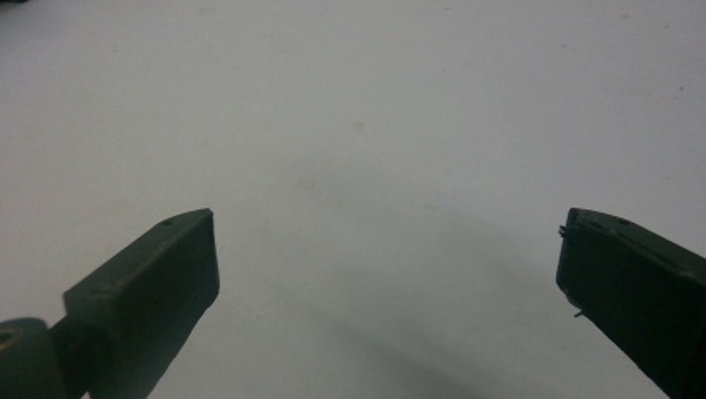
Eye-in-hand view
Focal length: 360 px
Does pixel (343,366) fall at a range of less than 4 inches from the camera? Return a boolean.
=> False
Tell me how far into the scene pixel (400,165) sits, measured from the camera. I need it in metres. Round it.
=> Its depth is about 0.18 metres.
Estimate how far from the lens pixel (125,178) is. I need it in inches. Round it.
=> Its depth is about 7 inches.
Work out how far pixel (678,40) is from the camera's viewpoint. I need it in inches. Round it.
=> 8 inches from the camera.
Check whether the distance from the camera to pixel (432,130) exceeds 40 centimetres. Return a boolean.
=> False
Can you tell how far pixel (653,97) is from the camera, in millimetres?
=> It's 193 millimetres away.
